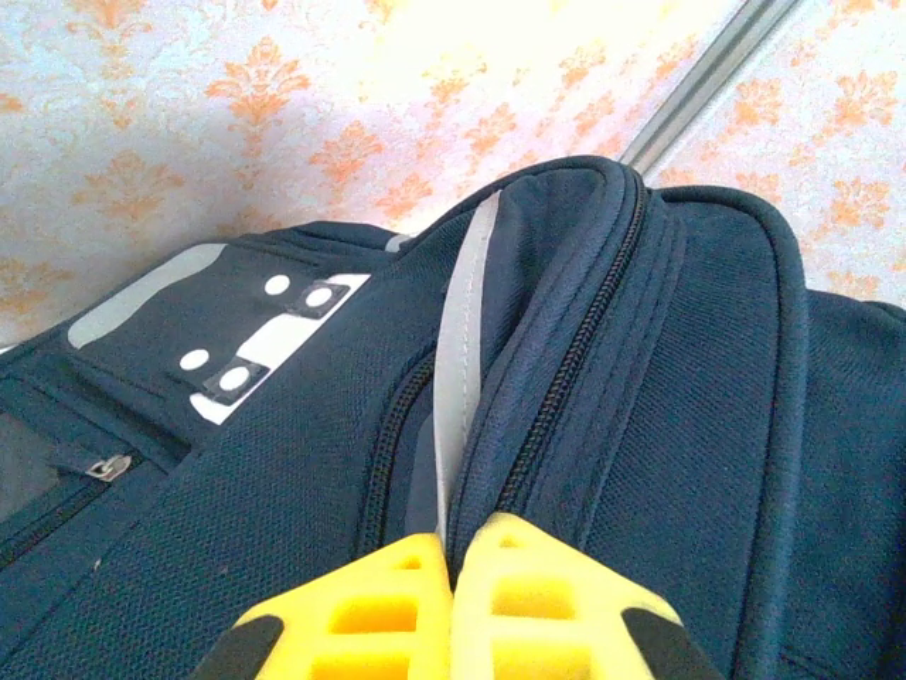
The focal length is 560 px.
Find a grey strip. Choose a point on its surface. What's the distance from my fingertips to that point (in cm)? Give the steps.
Where the fingertips would meet: at (453, 547), depth: about 9.4 cm
Grey strip: at (111, 312), depth: about 34.2 cm
Forward = object depth - fingertip depth = 34.2 - 9.4 = 24.8 cm
Right of the fingertips: about -20.9 cm
Down from the fingertips: about -5.3 cm
Total distance = sqrt(forward^2 + right^2 + down^2) = sqrt(24.8^2 + (-20.9)^2 + (-5.3)^2) = 32.9 cm
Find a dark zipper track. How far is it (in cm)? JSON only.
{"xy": [514, 495], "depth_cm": 9.6}
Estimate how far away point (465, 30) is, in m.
0.357
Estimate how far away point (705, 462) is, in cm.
11.0
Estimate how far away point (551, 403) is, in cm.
10.6
